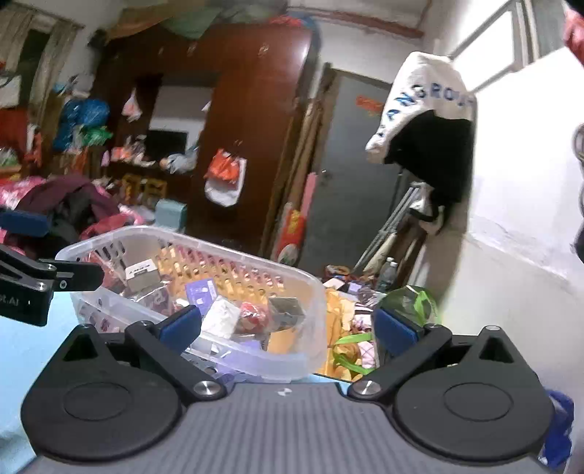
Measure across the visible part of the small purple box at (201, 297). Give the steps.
True span ≈ 3.5 cm
Opposite edges: (188, 301), (217, 294)
Span in the image = sqrt((217 - 188)^2 + (301 - 294)^2) = 30 px
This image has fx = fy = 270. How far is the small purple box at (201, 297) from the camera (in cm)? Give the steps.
Distance = focal length * true span / span in the image = 270 * 3.5 / 30 = 31.5 cm
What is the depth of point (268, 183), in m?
2.233
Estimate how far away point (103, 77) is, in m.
2.219
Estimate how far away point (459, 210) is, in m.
1.004
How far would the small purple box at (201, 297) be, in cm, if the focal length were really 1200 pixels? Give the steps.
Distance = focal length * true span / span in the image = 1200 * 3.5 / 30 = 140.0 cm
